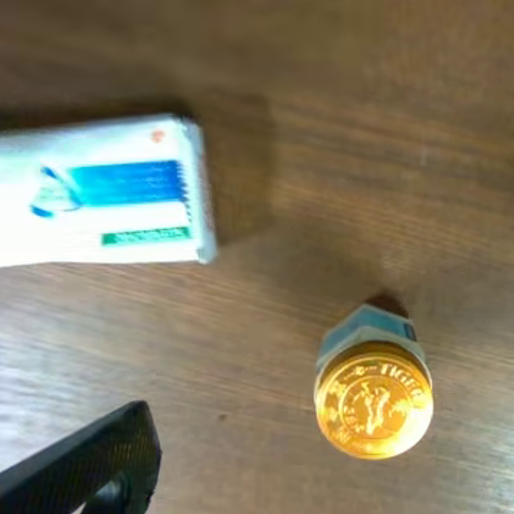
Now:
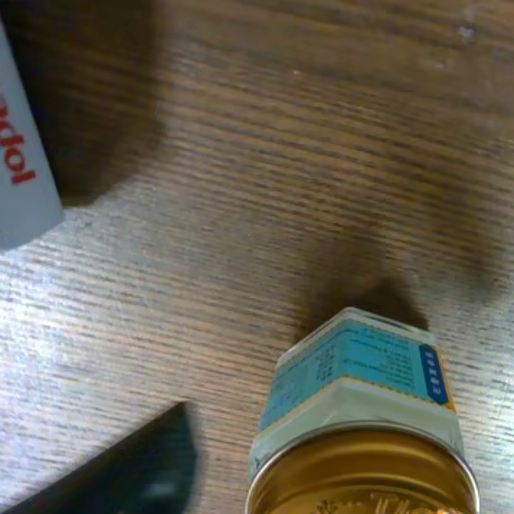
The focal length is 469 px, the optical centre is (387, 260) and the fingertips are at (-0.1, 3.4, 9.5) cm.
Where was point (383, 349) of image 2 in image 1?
[384, 319]
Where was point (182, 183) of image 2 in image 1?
[279, 236]
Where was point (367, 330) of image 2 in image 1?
[375, 313]
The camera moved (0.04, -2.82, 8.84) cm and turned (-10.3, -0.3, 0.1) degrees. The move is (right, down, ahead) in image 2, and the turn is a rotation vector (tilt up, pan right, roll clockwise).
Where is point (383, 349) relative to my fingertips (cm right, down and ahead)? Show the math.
Same point in image 1: (384, 319)
Lens distortion: small
Without the rotation = (384, 319) rotated by (10.3, 0.3, -0.1) degrees = (387, 234)
Shift in y = 234 - 349 = -115 px
Pixels from centre = 234 - 260 = -26 px
Depth = (focal length * move down - pixels from centre * move ahead) / shift = (469 * (-2.82) - (-26) * 8.84) / (-115) = (-1322.58 - (-229.84)) / (-115) = -1092.74 / (-115) = 9.5 cm
Right of the camera = (x - centre x) * depth / focal length = (383 - 387) * 9.5 / 469 = -0.1 cm
Down from the camera = (y - centre y) * depth / focal length = (349 - 260) * 9.5 / 469 = 1.8 cm
From the fingertips = (right, down, depth) - fingertips = (-0.1, 1.8, 9.5) - (-0.1, 3.4, 9.5) = (0.0, -1.6, 0.0) cm
Between the fingers? maybe
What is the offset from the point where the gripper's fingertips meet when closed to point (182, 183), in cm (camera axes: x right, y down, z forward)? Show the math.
Same point in image 1: (279, 236)
Lens distortion: small
Without the rotation = (279, 236) rotated by (10.3, 0.3, -0.1) degrees = (279, 150)
Shift in x = 279 - 182 = 97 px
Pixels from centre = 279 - 387 = -108 px
Depth = (focal length * move right - pixels from centre * move ahead) / shift = (469 * 0.04 - (-108) * 8.84) / 97 = (18.76 - (-954.72)) / 97 = 973.48 / 97 = 10.0 cm
Right of the camera = (x - centre x) * depth / focal length = (182 - 387) * 10.0 / 469 = -4.4 cm
Down from the camera = (y - centre y) * depth / focal length = (183 - 260) * 10.0 / 469 = -1.6 cm
From the fingertips = (right, down, depth) - fingertips = (-4.4, -1.6, 10.0) - (-0.1, 3.4, 9.5) = (-4.3, -5.0, 0.5) cm
Between the fingers? no
